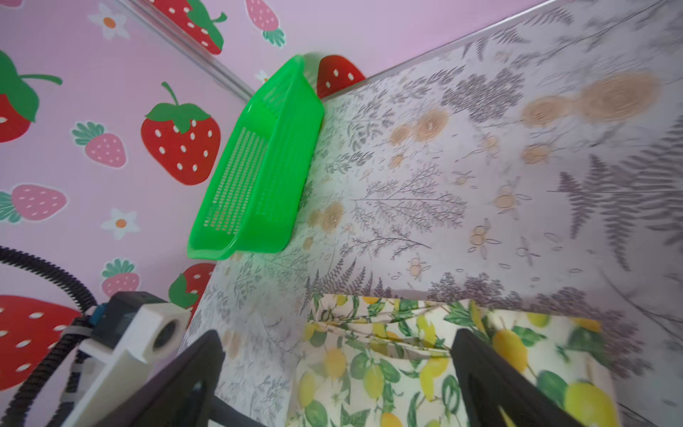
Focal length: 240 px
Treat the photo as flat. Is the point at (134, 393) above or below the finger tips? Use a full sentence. The point at (134, 393) appears below the finger tips in the photo.
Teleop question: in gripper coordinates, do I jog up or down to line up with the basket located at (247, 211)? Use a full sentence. To aim directly at the basket located at (247, 211), the end effector must shift, in its own frame, down.
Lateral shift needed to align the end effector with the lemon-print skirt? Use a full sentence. Measured sideways from the fingers, the position of the lemon-print skirt is 3.2 centimeters right.
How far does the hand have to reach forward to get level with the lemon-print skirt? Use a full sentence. In the gripper's forward direction, the gap from the tips to the lemon-print skirt measures 6.2 centimeters.
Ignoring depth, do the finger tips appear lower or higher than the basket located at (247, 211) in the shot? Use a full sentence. The finger tips are lower in the shot.
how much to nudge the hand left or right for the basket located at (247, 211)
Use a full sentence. The arm's lateral step to align the jaws with the basket is 12.4 centimeters left.
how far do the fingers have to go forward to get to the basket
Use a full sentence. Moving straight along its axis, the tool tip reaches the level of the basket after 22.7 centimeters.
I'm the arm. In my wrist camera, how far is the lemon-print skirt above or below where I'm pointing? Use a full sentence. In the eye-in-hand camera, the up/down gap between the gripper's aim and the lemon-print skirt is 11.6 centimeters down.
